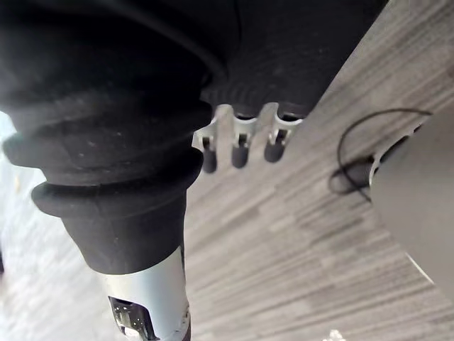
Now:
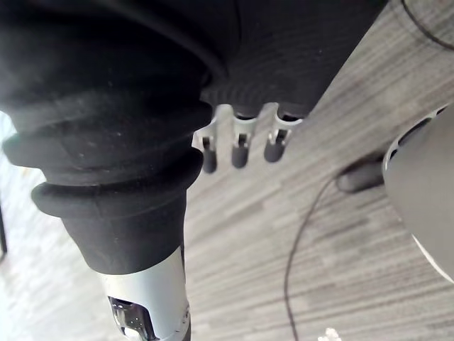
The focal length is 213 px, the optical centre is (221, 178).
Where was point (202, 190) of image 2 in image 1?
[198, 197]
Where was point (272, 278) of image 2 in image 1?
[273, 282]
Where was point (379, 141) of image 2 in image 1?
[367, 142]
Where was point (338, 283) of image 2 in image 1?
[338, 283]
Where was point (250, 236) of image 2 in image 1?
[248, 241]
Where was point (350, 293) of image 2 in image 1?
[351, 293]
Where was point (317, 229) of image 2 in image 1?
[313, 231]
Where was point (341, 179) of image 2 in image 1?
[333, 181]
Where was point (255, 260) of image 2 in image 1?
[255, 265]
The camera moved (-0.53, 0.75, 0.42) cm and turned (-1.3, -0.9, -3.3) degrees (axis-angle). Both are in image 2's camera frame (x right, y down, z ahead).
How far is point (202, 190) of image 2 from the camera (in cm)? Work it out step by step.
Same point in image 1: (198, 197)
Lens distortion: small
Corrected for the turn = (198, 197) rotated by (1.3, 0.9, 3.3) degrees = (201, 191)
Disparity in x = 201 - 202 = -1 px, too small to triangulate
Depth ≈ 74.2 cm
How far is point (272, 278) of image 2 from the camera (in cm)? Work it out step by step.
Same point in image 1: (273, 282)
Lens distortion: small
Corrected for the turn = (273, 282) rotated by (1.3, 0.9, 3.3) degrees = (270, 279)
Disparity in x = 270 - 272 = -2 px, too small to triangulate
Depth ≈ 60.4 cm
